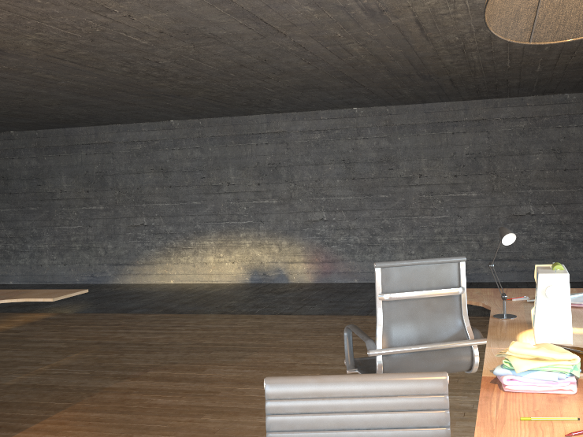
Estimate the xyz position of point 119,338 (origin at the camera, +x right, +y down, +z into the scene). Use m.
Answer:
(-1.63, 1.13, 6.81)

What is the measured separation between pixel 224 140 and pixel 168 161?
39.9 inches

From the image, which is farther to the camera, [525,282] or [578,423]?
[525,282]

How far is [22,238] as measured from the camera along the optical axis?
39.7 feet

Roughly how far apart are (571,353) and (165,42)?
411 cm

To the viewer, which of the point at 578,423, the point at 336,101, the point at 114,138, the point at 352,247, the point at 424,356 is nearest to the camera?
the point at 578,423

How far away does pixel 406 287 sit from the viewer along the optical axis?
314 cm

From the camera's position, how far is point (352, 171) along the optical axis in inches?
406

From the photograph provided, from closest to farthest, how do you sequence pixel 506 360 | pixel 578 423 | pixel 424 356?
pixel 578 423, pixel 506 360, pixel 424 356

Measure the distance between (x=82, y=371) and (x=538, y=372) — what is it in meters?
4.35

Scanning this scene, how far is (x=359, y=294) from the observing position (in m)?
9.29

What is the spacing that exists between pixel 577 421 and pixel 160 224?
32.7ft

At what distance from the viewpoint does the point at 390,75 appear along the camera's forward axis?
729 cm

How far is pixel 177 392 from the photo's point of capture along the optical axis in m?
4.88

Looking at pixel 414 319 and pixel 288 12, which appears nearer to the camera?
pixel 414 319

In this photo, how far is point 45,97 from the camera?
805cm

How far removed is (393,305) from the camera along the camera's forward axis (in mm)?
3132

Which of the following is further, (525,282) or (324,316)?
(525,282)

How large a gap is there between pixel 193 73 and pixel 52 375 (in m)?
3.02

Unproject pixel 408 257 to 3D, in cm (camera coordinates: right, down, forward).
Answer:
(171, 56, 1014)

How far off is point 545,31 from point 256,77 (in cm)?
604

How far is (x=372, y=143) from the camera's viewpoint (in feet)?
33.5

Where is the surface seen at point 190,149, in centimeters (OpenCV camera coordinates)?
(-160, -109, 1109)
